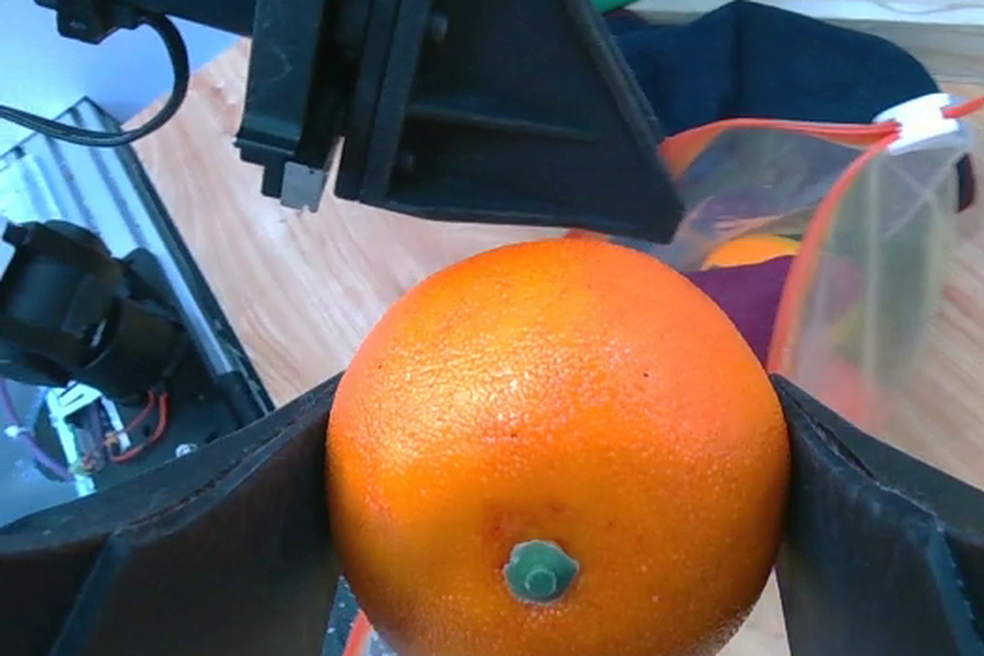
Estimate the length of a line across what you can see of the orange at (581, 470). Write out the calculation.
Actual size ~ 7.1 cm
Edge pixels: (328, 470), (788, 470)
Size in pixels = 788 - 328 = 460 px
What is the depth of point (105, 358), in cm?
45.6
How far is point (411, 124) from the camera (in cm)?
15.6
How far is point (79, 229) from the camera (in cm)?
43.9
